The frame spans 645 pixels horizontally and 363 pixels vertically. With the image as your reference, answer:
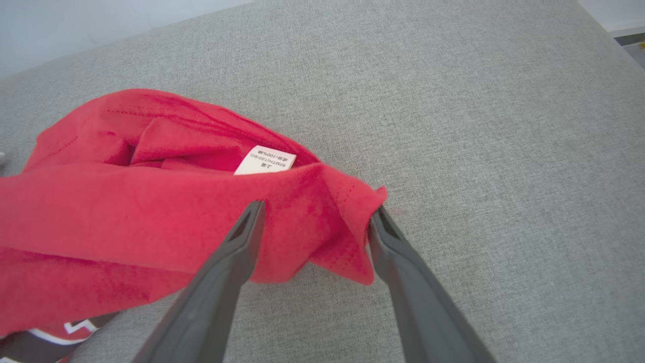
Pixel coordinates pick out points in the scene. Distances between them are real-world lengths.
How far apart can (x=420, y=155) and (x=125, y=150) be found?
0.184 metres

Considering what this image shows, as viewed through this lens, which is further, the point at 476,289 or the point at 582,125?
the point at 582,125

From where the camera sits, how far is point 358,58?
19.1 centimetres

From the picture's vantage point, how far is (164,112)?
0.152 meters

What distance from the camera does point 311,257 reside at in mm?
128

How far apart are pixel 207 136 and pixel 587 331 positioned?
0.240 meters

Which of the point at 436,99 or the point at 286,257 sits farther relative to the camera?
the point at 436,99

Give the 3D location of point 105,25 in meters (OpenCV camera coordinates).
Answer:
(-0.333, -0.269, 0.356)

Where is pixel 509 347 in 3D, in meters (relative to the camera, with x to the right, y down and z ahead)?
(0.095, 0.075, 0.122)

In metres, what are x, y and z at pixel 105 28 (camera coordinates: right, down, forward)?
(-0.336, -0.266, 0.360)

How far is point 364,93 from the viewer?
17.7 centimetres

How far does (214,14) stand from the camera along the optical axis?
24.2 centimetres

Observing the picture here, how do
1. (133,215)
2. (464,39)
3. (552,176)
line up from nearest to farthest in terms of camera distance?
(133,215), (552,176), (464,39)

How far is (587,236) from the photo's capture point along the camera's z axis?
0.446 feet

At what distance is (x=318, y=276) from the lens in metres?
0.137

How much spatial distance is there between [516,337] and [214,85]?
10.03 inches

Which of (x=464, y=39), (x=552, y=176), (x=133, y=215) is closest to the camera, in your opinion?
(x=133, y=215)

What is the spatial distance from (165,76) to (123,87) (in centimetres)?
3.9

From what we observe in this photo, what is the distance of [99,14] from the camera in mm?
342

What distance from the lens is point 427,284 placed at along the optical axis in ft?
0.221

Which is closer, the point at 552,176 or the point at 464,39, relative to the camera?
the point at 552,176

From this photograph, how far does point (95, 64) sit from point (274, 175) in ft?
0.836

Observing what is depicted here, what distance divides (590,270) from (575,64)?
0.162 meters
